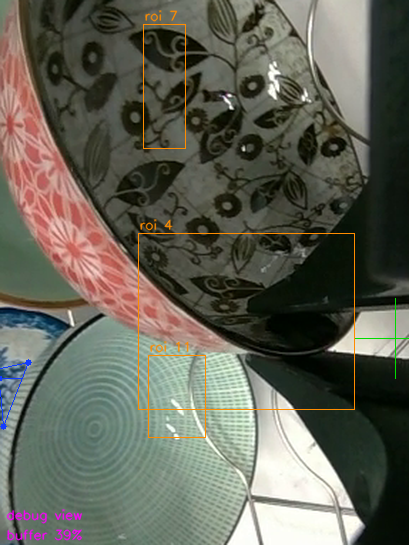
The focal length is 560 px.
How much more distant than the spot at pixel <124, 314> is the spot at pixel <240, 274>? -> ~0.044 metres
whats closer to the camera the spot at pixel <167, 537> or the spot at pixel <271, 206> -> The spot at pixel <271, 206>
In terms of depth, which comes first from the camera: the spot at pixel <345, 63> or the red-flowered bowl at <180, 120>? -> The red-flowered bowl at <180, 120>
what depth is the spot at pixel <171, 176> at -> ~0.179 metres
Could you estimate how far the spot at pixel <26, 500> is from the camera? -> ~0.175 metres
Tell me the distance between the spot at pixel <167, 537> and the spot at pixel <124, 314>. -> ~0.135 metres
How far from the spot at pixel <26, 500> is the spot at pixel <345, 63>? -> ~0.198 metres
